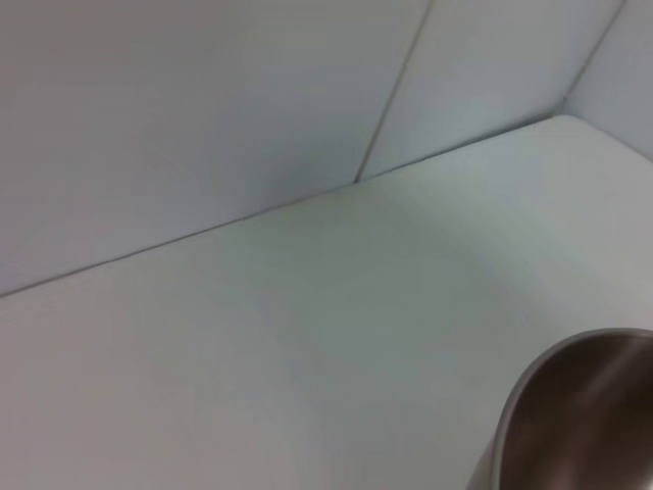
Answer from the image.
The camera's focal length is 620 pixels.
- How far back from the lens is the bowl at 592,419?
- Approx. 29.3 cm
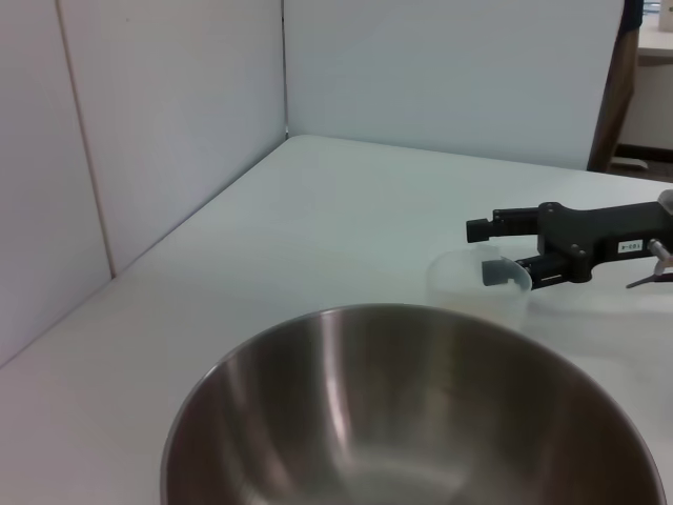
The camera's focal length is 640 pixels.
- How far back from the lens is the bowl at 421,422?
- Approx. 39.6 cm
